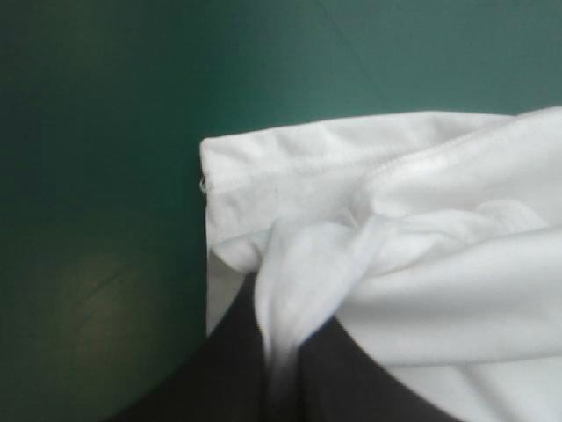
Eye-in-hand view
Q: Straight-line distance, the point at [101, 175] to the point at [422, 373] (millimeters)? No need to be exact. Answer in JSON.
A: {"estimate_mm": 161}
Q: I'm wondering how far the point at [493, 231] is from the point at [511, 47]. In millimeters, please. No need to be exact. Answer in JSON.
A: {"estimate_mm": 89}
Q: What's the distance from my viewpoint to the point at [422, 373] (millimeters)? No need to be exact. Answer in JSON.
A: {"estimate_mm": 172}
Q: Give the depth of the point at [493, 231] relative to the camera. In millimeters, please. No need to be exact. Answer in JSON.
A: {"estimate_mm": 165}
